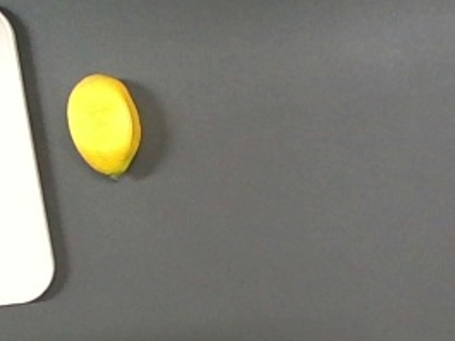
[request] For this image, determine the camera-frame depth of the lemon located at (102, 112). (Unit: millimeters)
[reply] Around 547 mm.
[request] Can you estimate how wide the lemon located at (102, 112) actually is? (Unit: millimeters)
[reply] Somewhere near 57 mm.
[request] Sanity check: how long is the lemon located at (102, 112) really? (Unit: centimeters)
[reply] Roughly 8.0 cm at its longest.
